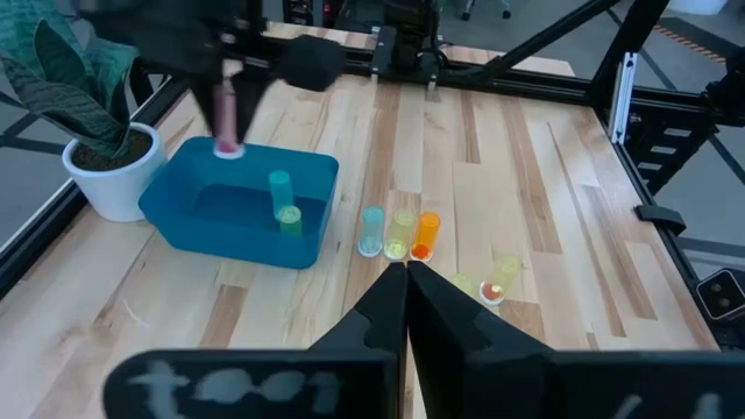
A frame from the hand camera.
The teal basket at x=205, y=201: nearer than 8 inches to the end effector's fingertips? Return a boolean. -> false
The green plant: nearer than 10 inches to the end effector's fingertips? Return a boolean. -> false
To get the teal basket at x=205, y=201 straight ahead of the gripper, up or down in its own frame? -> down
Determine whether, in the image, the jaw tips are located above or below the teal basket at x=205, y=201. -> below
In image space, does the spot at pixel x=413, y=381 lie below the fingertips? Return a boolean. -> true
